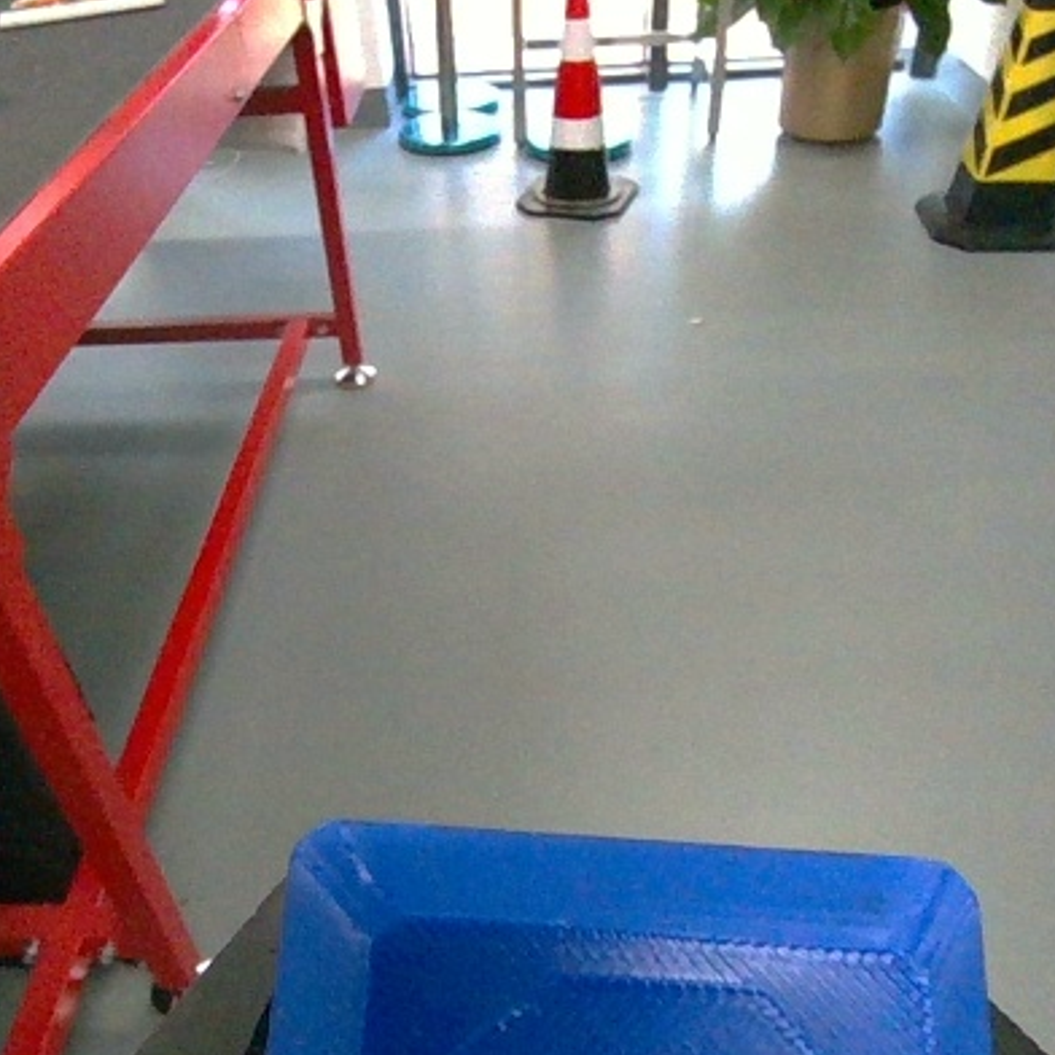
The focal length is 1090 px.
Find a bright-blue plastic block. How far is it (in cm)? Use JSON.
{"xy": [555, 1045], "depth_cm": 6.2}
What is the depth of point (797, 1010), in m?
0.063
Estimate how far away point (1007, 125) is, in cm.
251.3
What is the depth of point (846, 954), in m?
0.065
